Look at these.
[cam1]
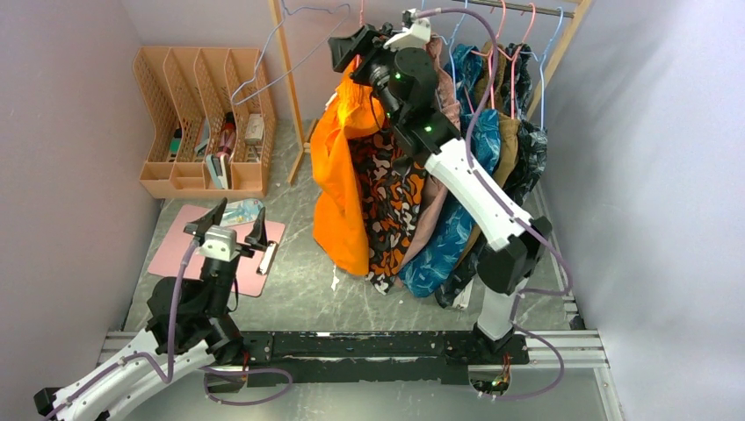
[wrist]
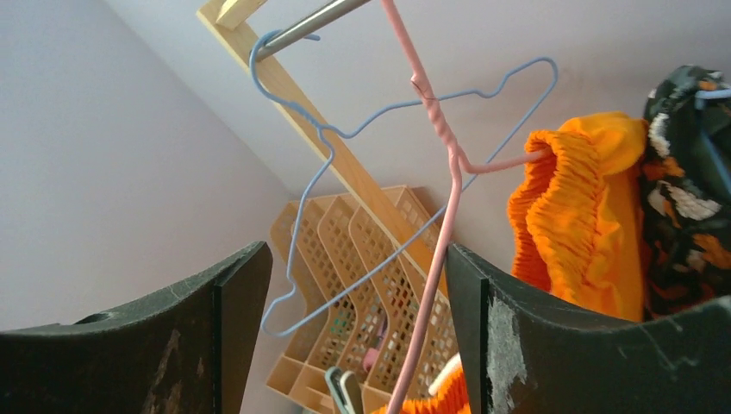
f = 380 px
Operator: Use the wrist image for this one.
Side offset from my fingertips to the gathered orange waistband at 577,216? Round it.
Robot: right by 12cm
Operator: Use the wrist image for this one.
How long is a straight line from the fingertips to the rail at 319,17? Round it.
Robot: 14cm
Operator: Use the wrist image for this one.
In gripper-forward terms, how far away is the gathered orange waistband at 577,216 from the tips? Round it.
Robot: 5cm
